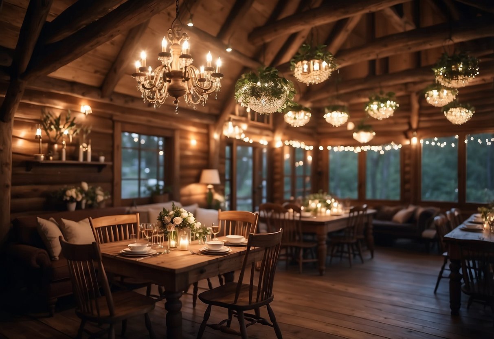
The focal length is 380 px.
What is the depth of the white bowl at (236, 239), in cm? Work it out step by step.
Endpoints: (225, 239), (245, 239)
Physical span ≈ 18.3 cm
Span in pixels = 245 − 225 = 20 px
Distance = focal length × physical span / span in pixels = 380 × 18.3 / 20 = 347.7 cm
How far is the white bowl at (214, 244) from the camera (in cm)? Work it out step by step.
Endpoints: (205, 244), (223, 244)
Physical span ≈ 15.2 cm
Span in pixels = 223 − 205 = 18 px
Distance = focal length × physical span / span in pixels = 380 × 15.2 / 18 = 320.9 cm
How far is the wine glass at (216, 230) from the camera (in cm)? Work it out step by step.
Endpoints: (219, 225), (213, 239)
Physical span ≈ 13.9 cm
Span in pixels = √((219 − 213)² + (239 − 225)²) = 15 px
Distance = focal length × physical span / span in pixels = 380 × 13.9 / 15 = 352.1 cm
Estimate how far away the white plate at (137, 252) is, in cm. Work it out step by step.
Endpoints: (122, 251), (152, 250)
Physical span ≈ 25.0 cm
Span in pixels = √((152 − 122)² + (251 − 250)²) = 30 px
Distance = focal length × physical span / span in pixels = 380 × 25.0 / 30 = 316.7 cm
